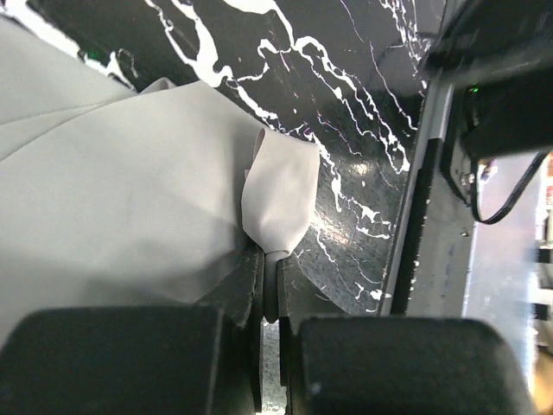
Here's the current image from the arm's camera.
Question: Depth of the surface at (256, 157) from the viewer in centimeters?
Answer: 13.1 cm

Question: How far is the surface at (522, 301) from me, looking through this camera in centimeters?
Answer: 55.2 cm

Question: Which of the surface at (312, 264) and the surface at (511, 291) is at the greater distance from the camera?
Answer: The surface at (511, 291)

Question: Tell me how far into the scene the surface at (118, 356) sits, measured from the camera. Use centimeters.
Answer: 3.1 cm

